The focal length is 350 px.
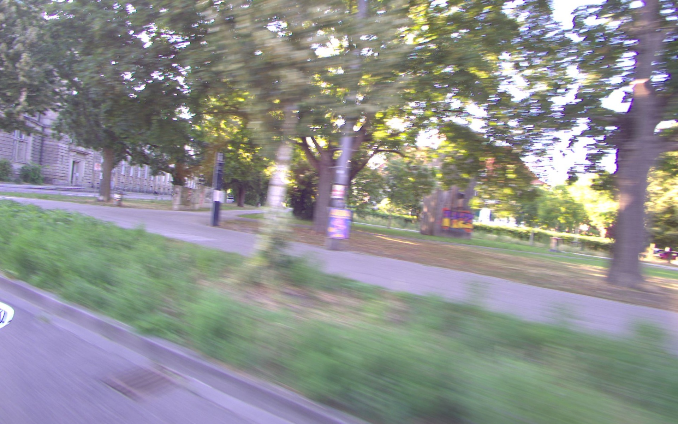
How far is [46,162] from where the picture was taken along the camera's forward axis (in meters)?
41.2

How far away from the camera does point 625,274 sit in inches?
334

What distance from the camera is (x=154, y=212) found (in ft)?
61.1

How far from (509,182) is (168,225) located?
13.7 metres

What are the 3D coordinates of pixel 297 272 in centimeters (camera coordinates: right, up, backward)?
(-66, -75, -532)

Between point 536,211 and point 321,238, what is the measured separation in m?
26.8

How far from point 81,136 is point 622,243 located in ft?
76.9

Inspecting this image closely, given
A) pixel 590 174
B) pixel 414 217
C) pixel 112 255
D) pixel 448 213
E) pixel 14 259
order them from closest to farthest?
pixel 14 259
pixel 112 255
pixel 590 174
pixel 448 213
pixel 414 217

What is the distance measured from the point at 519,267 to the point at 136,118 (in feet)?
46.6

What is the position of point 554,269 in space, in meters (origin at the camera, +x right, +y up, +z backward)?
(7.63, -1.66, -12.45)

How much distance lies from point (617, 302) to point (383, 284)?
5.16 meters

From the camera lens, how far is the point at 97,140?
19327 mm

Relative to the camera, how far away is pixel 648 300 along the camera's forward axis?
7.61 metres

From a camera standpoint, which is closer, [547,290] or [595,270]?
[547,290]

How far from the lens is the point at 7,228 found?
6092 mm

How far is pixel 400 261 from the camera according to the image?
1026 cm

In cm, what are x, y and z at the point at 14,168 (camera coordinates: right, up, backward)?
(-3439, 542, -3679)

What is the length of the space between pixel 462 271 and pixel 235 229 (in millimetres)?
8756

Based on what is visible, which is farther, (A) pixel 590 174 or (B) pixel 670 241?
(B) pixel 670 241

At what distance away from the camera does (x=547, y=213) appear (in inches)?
1055

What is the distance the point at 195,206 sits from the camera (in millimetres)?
23618

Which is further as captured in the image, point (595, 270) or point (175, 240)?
point (595, 270)

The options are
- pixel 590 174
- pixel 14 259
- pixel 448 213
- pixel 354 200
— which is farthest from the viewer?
pixel 354 200
